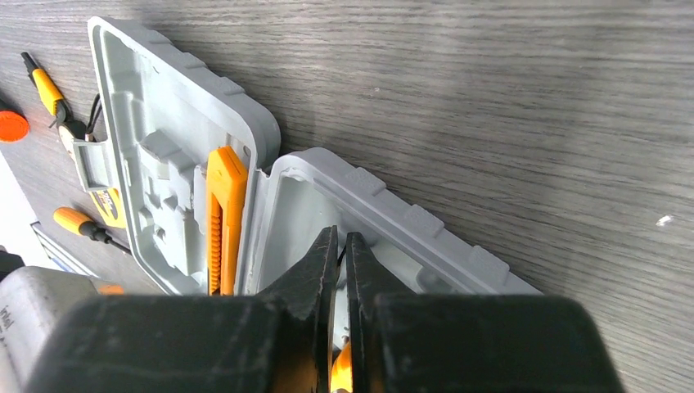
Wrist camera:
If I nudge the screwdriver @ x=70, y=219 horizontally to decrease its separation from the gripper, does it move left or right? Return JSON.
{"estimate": "right"}
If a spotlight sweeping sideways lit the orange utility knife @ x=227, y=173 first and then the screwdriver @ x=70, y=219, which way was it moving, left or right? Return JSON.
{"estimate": "left"}
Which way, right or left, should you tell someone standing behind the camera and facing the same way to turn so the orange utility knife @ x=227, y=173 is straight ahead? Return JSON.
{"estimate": "left"}
